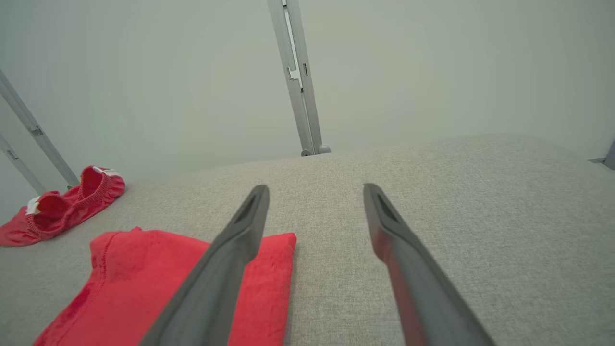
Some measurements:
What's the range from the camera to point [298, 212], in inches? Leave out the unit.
12.2
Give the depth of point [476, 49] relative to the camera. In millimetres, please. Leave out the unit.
621
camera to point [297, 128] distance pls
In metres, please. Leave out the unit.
0.779
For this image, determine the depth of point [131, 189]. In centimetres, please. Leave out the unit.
49.3
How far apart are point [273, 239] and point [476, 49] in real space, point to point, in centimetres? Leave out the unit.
73.6
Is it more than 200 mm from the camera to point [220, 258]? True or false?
false
